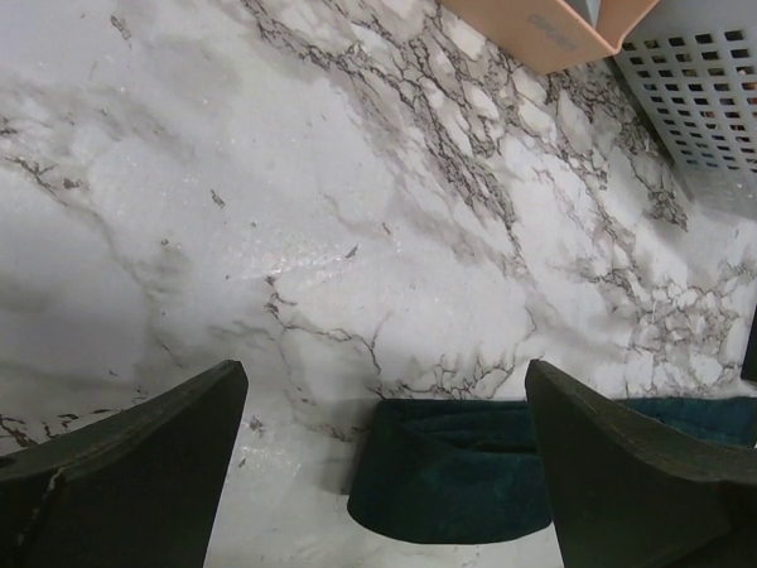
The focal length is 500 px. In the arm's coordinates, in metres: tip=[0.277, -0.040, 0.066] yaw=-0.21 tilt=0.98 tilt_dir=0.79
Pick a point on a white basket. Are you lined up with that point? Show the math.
White basket: pixel (713, 68)
Spot straight below the gripper: (303, 346)
Error right in the picture ≈ 0.191 m
Error up in the picture ≈ 0.128 m
Picture right, in the arm's axes = (cos(yaw), sin(yaw)) = (cos(-0.21), sin(-0.21)) = (0.978, -0.208)
Picture up, in the arm's axes = (-sin(yaw), cos(yaw)) = (0.208, 0.978)
Move = error right * picture right + error up * picture up = 0.191 * (0.978, -0.208) + 0.128 * (0.208, 0.978) = (0.213, 0.085) m
New position = tip + move = (0.277, -0.040) + (0.213, 0.085) = (0.490, 0.045) m
Length of the move = sqrt(0.213^2 + 0.085^2) = 0.229 m
Lined up (within 0.02 m)? 0.229 >= 0.02, so no
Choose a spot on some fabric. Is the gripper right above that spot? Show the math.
Fabric: pixel (449, 473)
Spot straight below the gripper: (303, 346)
Error right in the picture ≈ 0.039 m
Error up in the picture ≈ -0.048 m
Picture right, in the arm's axes = (cos(yaw), sin(yaw)) = (cos(-0.21), sin(-0.21)) = (0.978, -0.208)
Picture up, in the arm's axes = (-sin(yaw), cos(yaw)) = (0.208, 0.978)
Move = error right * picture right + error up * picture up = 0.039 * (0.978, -0.208) + (-0.048) * (0.208, 0.978) = (0.028, -0.055) m
New position = tip + move = (0.277, -0.040) + (0.028, -0.055) = (0.305, -0.095) m
Length of the move = sqrt(0.028^2 + (-0.055)^2) = 0.062 m
Lined up (within 0.02 m)? 0.062 >= 0.02, so no
